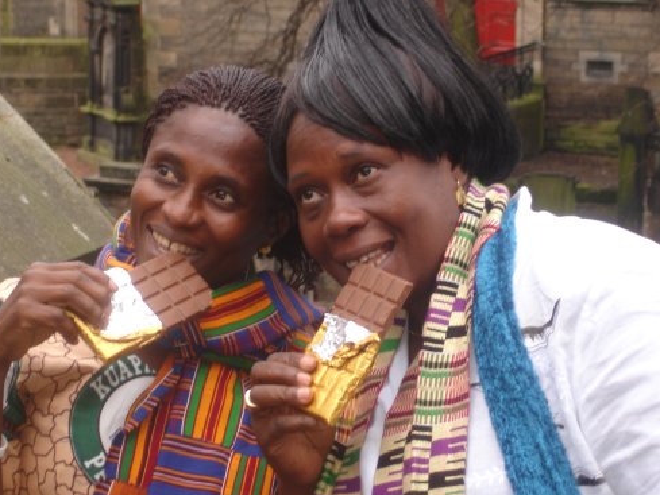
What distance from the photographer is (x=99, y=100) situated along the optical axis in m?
23.0

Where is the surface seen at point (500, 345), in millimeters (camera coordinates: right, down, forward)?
(245, 142, 2115)

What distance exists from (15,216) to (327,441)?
214 cm

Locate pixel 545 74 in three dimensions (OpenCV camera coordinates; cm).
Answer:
(339, -271, 2317)

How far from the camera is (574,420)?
2.05 metres

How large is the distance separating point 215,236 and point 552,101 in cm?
2103

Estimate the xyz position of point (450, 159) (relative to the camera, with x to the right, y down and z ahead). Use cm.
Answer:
(19, -14, 234)

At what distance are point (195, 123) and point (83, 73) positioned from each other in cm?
2274

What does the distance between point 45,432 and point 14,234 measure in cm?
162

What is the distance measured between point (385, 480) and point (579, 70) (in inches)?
847

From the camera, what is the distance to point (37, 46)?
2494 centimetres

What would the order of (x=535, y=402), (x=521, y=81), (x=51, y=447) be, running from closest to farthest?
(x=535, y=402) → (x=51, y=447) → (x=521, y=81)

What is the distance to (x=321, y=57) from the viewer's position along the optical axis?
7.66 feet

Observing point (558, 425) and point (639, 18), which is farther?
point (639, 18)

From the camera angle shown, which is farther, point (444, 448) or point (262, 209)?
point (262, 209)

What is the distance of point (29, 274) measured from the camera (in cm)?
240

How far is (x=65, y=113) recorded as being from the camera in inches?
970

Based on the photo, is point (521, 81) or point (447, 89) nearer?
point (447, 89)

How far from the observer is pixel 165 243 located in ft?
8.47

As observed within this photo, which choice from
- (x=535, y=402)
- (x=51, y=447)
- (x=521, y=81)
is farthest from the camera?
(x=521, y=81)

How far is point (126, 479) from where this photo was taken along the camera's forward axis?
8.31 ft

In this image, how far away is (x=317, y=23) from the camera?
241cm

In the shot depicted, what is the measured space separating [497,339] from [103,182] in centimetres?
1530
